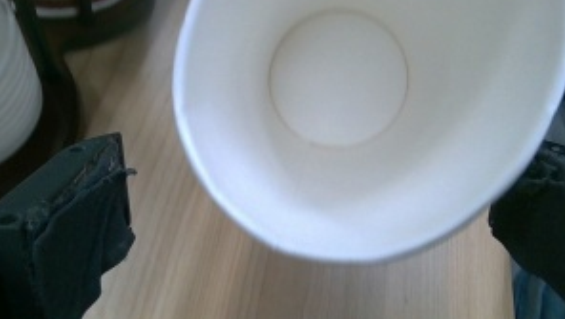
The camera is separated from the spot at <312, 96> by 11.5 centimetres.
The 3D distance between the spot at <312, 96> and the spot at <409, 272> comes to 13.9 centimetres.
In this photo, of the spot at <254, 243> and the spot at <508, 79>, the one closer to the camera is the spot at <508, 79>.
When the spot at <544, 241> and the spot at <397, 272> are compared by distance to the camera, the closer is the spot at <544, 241>.
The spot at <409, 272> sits 21.7 centimetres from the camera.
